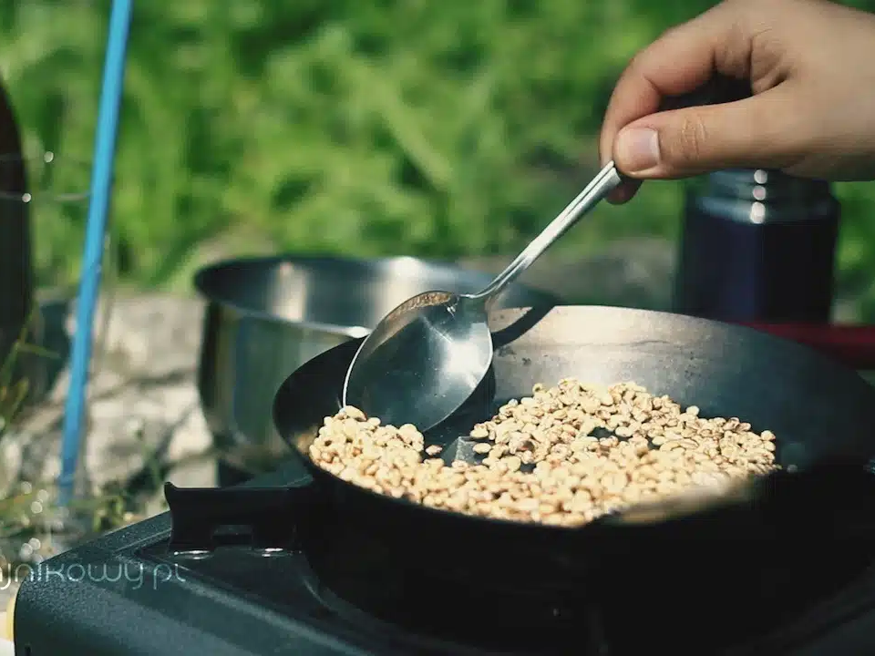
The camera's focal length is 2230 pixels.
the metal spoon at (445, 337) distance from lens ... 98.5 centimeters
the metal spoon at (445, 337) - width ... 4.6 centimeters
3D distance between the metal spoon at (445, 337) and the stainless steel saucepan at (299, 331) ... 7.8 centimeters
